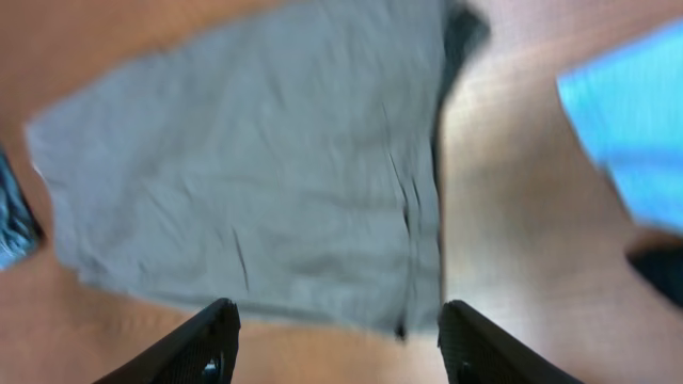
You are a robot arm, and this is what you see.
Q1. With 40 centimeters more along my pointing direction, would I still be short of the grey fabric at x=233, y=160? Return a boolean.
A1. false

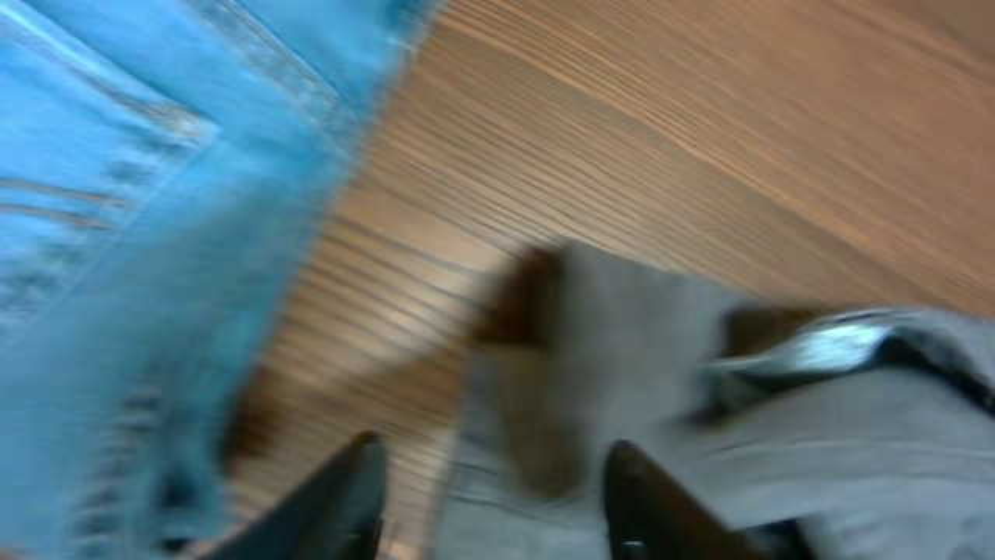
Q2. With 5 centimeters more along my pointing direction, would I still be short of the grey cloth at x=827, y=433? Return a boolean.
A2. true

